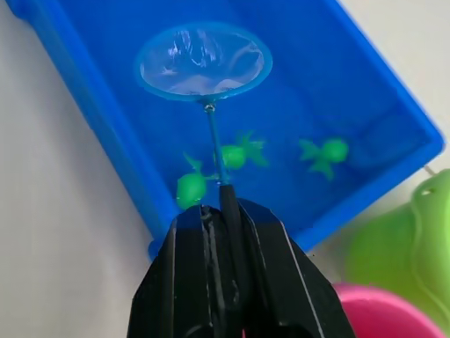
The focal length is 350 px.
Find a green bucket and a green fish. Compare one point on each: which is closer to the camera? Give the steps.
Green bucket: at (417, 252), depth: about 17.5 cm
Green fish: at (334, 152), depth: about 24.8 cm
Compare the depths: 17.5 < 24.8
Closer to the camera: green bucket
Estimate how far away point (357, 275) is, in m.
0.22
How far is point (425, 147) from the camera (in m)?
0.21
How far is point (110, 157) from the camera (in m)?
0.22
